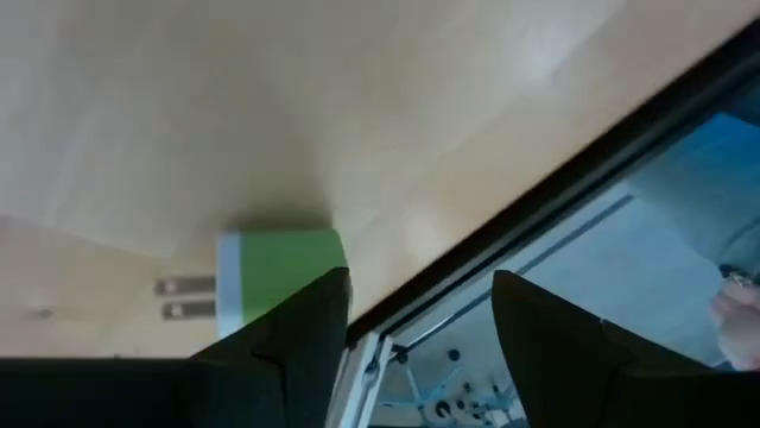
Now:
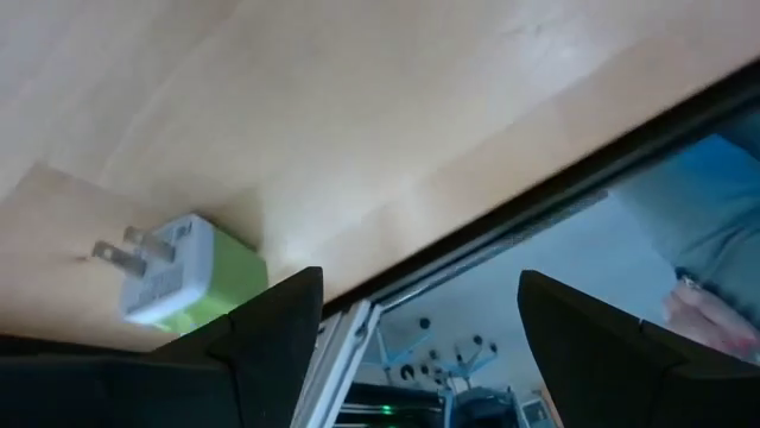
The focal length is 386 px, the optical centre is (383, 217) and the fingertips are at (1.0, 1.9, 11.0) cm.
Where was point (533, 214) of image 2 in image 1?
[542, 217]
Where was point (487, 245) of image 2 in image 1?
[497, 257]
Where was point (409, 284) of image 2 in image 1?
[418, 310]
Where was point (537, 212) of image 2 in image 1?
[545, 214]
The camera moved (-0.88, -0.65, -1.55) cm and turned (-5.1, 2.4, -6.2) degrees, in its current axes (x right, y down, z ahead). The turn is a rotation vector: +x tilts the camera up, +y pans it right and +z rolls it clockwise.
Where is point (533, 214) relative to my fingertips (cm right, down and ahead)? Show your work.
Same point in image 1: (542, 217)
Lens distortion: small
With the camera's turn undone = (542, 217) rotated by (5.1, -2.4, 6.2) degrees = (525, 199)
Disparity in y = 199 − 214 = -15 px
Pixels from centre = 199 − 217 = -18 px
Depth = (focal length × move down − pixels from centre × move ahead) / disparity = (386 × (-0.65) − (-18) × (-1.55)) / (-15) = (-250.9 − 27.9) / (-15) = -278.8 / (-15) = 18.6 cm
Right of the camera = (x − centre x) × depth / focal length = (533 − 383) × 18.6 / 386 = 7.2 cm
Down from the camera = (y − centre y) × depth / focal length = (214 − 217) × 18.6 / 386 = -0.1 cm
Offset = (right, down, depth) − fingertips = (7.2, -0.1, 18.6) − (1.0, 1.9, 11.0) = (6.2, -2.0, 7.6) cm
If I closed now, would that point be between the fingertips? no
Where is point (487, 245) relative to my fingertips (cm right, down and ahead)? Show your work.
Same point in image 1: (497, 257)
Lens distortion: small
With the camera's turn undone = (497, 257) rotated by (5.1, -2.4, 6.2) degrees = (476, 233)
Disparity in y = 233 − 245 = -12 px
Pixels from centre = 233 − 217 = 16 px
Depth = (focal length × move down − pixels from centre × move ahead) / disparity = (386 × (-0.65) − 16 × (-1.55)) / (-12) = (-250.9 − (-24.8)) / (-12) = -226.1 / (-12) = 18.8 cm
Right of the camera = (x − centre x) × depth / focal length = (487 − 383) × 18.8 / 386 = 5.1 cm
Down from the camera = (y − centre y) × depth / focal length = (245 − 217) × 18.8 / 386 = 1.4 cm
Offset = (right, down, depth) − fingertips = (5.1, 1.4, 18.8) − (1.0, 1.9, 11.0) = (4.1, -0.5, 7.8) cm
If I closed now, would that point be between the fingertips? no
